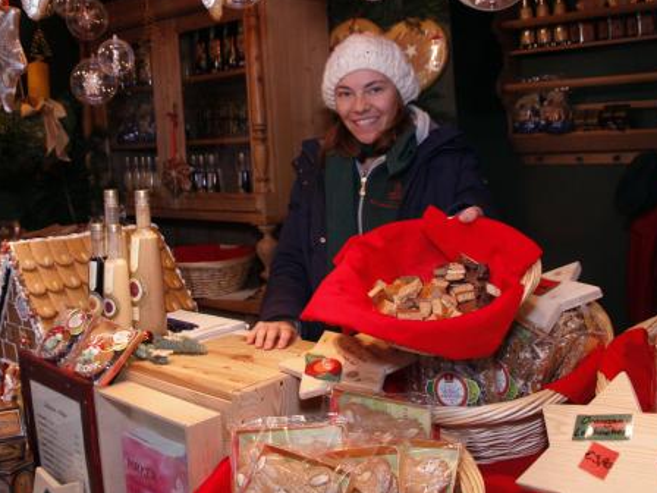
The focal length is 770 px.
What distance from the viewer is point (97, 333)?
1.46 metres

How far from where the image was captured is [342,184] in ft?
7.34

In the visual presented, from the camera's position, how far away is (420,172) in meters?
2.15

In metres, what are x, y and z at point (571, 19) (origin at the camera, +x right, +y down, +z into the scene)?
(1.20, -1.12, 3.88)

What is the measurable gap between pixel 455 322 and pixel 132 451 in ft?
2.00

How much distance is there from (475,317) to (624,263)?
338 centimetres

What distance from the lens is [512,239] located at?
4.33 feet

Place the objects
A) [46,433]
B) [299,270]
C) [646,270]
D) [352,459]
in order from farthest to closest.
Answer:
[646,270], [299,270], [46,433], [352,459]

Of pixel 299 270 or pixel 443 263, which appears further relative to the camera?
pixel 299 270

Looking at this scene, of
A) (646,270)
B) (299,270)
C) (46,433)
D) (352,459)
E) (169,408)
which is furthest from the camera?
(646,270)

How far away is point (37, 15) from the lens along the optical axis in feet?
5.47

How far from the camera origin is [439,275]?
4.36 ft

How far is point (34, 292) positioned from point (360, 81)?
3.45ft

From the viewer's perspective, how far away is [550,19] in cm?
392

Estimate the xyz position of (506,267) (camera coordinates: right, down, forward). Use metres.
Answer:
(0.29, 0.03, 1.28)

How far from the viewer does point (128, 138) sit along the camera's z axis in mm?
4209

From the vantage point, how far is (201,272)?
366 centimetres

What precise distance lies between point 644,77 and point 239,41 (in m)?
1.91

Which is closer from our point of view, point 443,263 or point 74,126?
point 443,263

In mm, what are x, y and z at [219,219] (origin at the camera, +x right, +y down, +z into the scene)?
(-542, -135, 3792)

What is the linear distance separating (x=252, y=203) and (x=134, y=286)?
6.75 ft

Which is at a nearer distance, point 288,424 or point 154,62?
point 288,424

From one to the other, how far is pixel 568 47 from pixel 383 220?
2.24 meters
